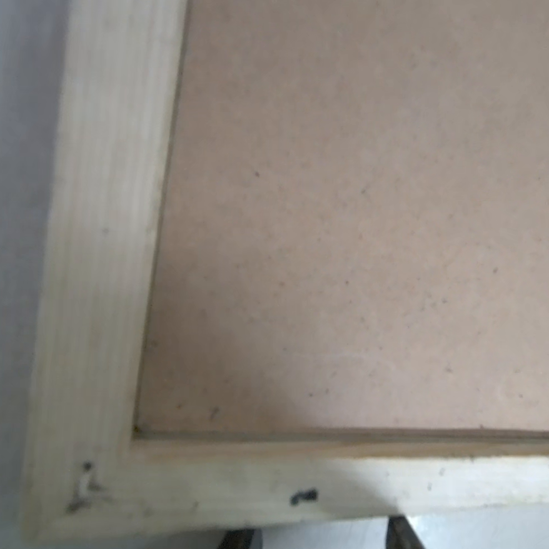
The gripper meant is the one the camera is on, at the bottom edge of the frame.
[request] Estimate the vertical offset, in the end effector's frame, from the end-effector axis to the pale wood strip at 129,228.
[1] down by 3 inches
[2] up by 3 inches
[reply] [2] up by 3 inches
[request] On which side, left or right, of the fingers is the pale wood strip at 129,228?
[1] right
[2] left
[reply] [2] left
